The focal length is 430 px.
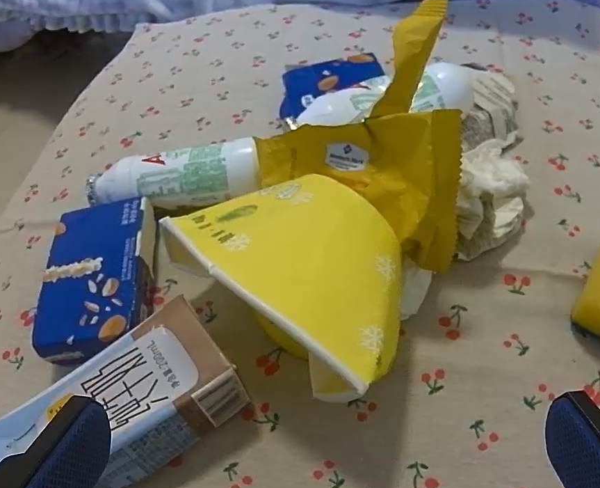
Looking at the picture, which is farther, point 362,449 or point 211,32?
point 211,32

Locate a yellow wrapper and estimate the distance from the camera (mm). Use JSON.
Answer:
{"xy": [379, 163], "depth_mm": 219}

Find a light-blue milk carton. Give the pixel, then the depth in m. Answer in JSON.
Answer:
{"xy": [122, 414], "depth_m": 0.178}

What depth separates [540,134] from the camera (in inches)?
11.64

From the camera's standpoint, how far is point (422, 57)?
185 millimetres

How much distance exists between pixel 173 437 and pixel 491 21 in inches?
16.22

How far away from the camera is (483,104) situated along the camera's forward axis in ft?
0.970

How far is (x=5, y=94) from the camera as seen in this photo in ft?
3.938

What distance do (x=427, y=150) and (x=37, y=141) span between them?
105.6 cm

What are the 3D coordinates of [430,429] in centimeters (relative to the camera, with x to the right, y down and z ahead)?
(5.5, 7.9, 19.4)

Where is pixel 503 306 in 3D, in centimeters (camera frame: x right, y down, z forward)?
(10.0, 3.1, 22.5)

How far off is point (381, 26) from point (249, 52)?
5.08 inches

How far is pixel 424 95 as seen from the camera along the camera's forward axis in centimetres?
28.0

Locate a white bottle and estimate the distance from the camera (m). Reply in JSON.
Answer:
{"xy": [178, 177], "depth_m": 0.284}

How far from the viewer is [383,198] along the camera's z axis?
211 mm

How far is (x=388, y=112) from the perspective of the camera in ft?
0.681

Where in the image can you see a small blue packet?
(331, 83)

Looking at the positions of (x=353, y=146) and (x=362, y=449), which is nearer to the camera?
(x=362, y=449)

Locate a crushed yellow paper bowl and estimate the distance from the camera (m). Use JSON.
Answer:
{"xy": [317, 289], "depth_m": 0.177}

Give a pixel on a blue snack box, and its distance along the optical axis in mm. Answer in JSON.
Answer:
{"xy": [94, 282], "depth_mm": 231}

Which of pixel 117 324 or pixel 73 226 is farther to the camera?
pixel 73 226

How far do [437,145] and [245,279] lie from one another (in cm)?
9.3

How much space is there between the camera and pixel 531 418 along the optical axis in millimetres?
187
